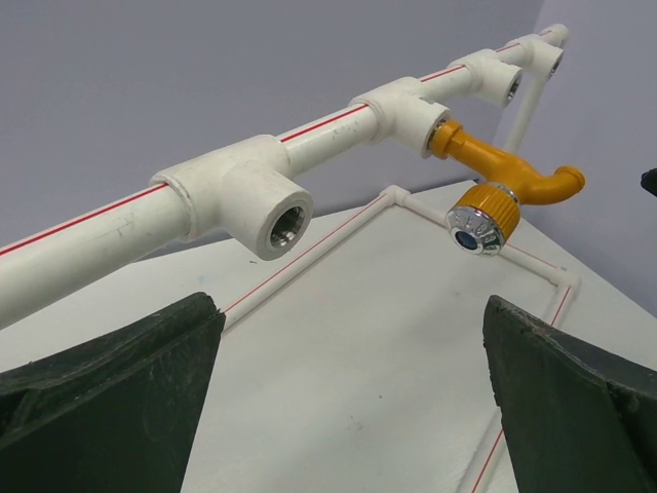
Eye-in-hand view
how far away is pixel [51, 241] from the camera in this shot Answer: Looks like 6.4 inches.
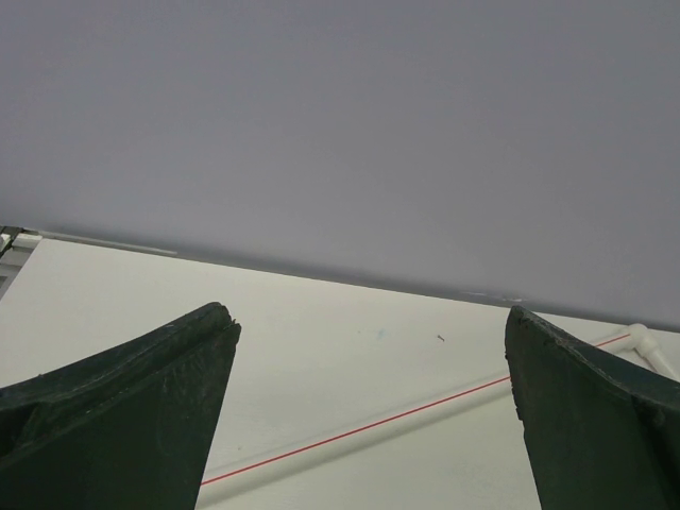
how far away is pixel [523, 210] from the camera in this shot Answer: Looks like 22.0 inches.
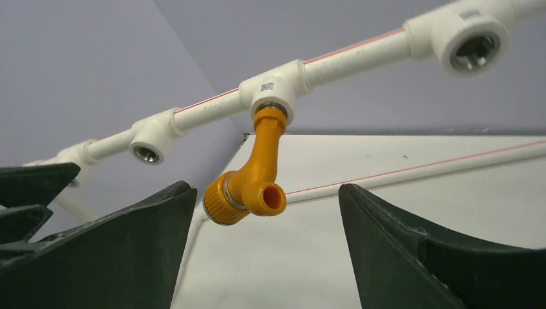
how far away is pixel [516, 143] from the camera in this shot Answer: Looks like 20.3 inches.
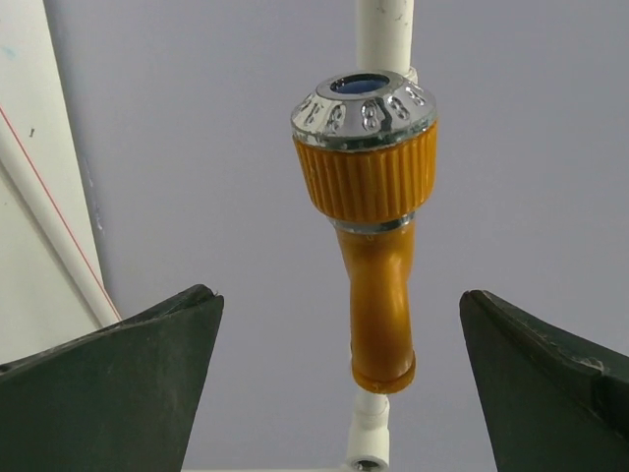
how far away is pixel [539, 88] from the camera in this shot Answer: Looks like 18.1 inches.
